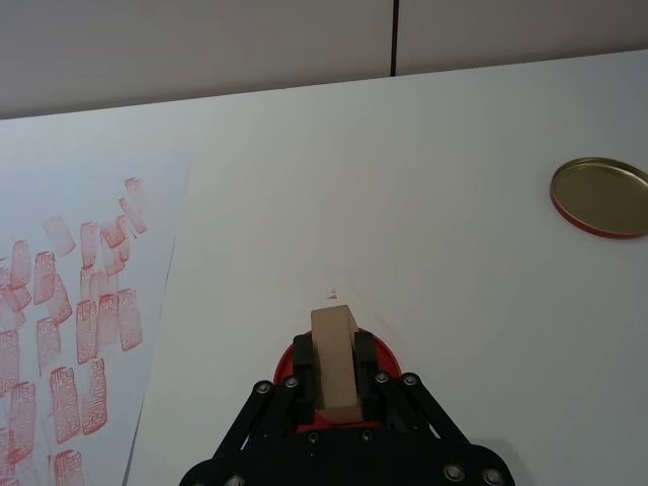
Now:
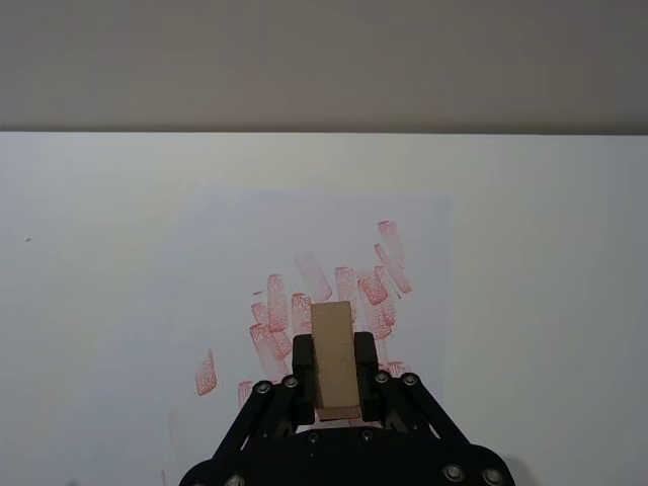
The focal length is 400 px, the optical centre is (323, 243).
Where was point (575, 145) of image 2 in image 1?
[296, 95]
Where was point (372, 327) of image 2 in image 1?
[108, 267]
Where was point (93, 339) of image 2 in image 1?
out of view
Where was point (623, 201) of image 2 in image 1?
[324, 134]
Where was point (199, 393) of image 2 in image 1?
out of view
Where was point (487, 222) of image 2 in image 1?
[218, 165]
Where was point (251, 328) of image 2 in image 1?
out of view
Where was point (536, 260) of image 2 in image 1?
[252, 189]
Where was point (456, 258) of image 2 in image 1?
[188, 198]
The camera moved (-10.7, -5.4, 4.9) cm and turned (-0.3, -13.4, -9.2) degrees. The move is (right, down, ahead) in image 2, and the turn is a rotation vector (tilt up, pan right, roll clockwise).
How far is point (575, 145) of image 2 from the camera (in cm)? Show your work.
In image 1: (296, 95)
Lens distortion: small
With the camera's turn undone = (296, 95) rotated by (0.3, 13.4, 9.2) degrees = (415, 95)
Shift in x = 415 - 575 = -160 px
Pixels from centre = 415 - 323 = 92 px
Depth = (focal length · move right - pixels from centre · move ahead) / shift = (400 · (-10.7) - 92 · 4.9) / (-160) = (-4280 - 450.8) / (-160) = -4730.8 / (-160) = 29.6 cm
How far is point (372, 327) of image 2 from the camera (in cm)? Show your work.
In image 1: (108, 267)
Lens distortion: small
With the camera's turn undone = (108, 267) rotated by (0.3, 13.4, 9.2) degrees = (216, 238)
Shift in x = 216 - 372 = -156 px
Pixels from centre = 216 - 323 = -107 px
Depth = (focal length · move right - pixels from centre · move ahead) / shift = (400 · (-10.7) - (-107) · 4.9) / (-156) = (-4280 - (-524.3)) / (-156) = -3755.7 / (-156) = 24.1 cm
